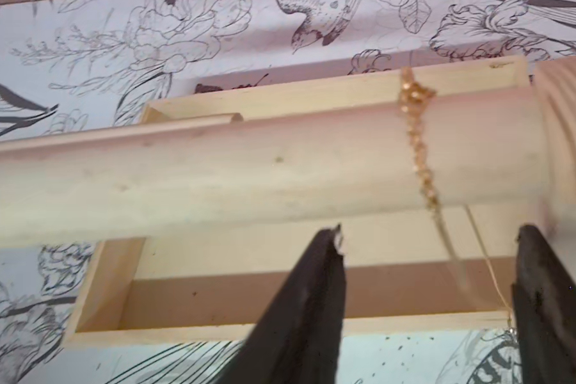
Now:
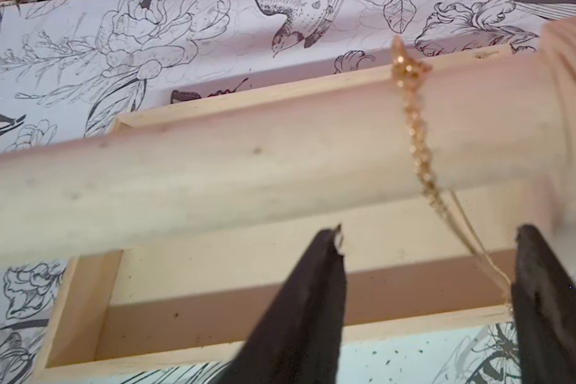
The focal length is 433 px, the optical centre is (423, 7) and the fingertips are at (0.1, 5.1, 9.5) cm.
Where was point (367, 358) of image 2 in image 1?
[380, 343]
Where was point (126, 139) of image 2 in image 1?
[166, 140]
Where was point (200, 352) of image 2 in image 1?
[216, 330]
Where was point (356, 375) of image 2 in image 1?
[369, 359]
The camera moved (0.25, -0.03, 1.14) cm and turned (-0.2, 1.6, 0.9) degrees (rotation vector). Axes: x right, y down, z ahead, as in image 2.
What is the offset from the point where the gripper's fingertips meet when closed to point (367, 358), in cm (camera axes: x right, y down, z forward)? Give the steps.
Match in image 1: (380, 343)
Lens distortion: small
Corrected for the turn = (380, 343) rotated by (0.2, -1.6, -0.9) degrees = (373, 342)
Shift in y = 342 - 358 = -16 px
Pixels from centre = 342 - 7 = 335 px
Depth = (focal length * move down - pixels from centre * move ahead) / shift = (433 * (-0.03) - 335 * 1.14) / (-16) = (-12.99 - 381.9) / (-16) = -394.89 / (-16) = 24.7 cm
Right of the camera ≈ -3.2 cm
Down from the camera ≈ 18.7 cm
From the fingertips = (right, down, depth) - fingertips = (-3.2, 18.7, 24.7) - (0.1, 5.1, 9.5) = (-3.3, 13.6, 15.2) cm
Between the fingers? no
